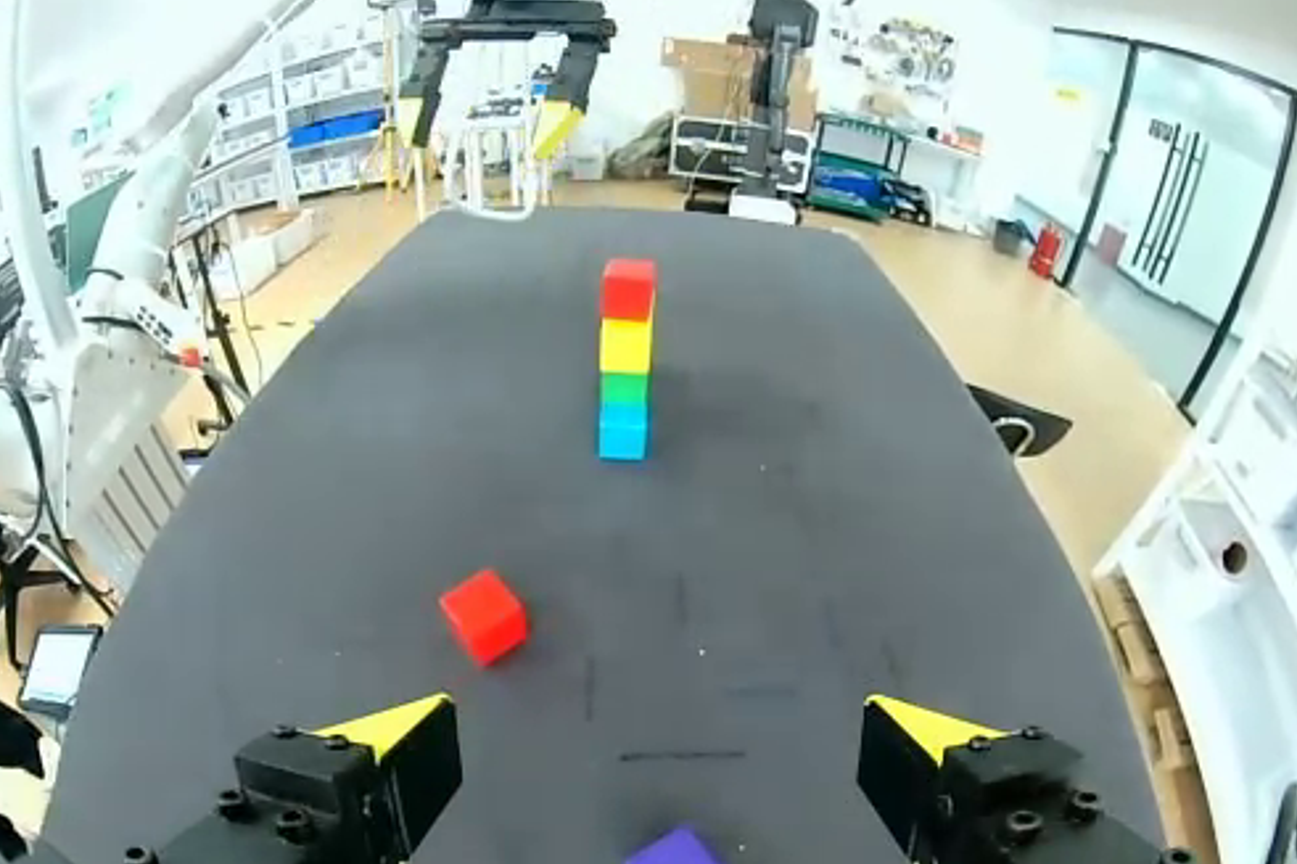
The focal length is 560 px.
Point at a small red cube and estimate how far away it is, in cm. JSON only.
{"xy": [490, 619], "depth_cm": 24.7}
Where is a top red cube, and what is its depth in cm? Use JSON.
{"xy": [630, 278], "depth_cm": 31.3}
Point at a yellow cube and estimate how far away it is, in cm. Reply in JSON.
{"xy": [624, 342], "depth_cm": 33.4}
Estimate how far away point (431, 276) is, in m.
0.568
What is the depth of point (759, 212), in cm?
240.6
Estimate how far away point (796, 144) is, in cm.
324.9
